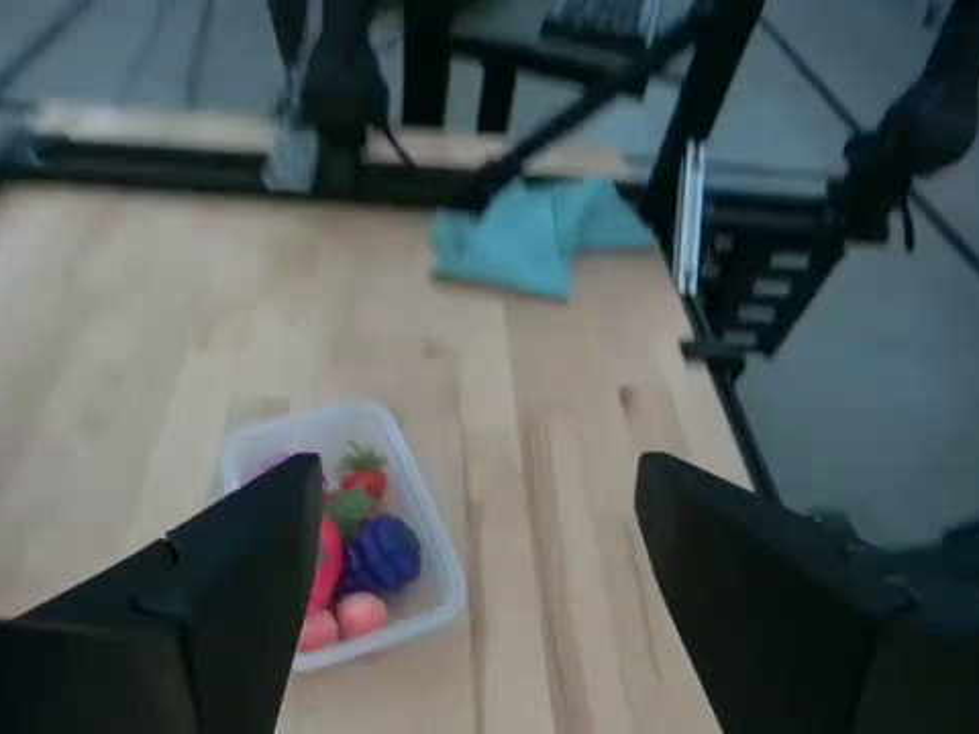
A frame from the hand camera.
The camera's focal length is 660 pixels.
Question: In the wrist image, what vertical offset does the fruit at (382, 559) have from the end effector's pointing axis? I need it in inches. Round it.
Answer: down 8

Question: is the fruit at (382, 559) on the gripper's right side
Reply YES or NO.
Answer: NO

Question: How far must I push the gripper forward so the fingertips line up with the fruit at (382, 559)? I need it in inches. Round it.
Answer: 10

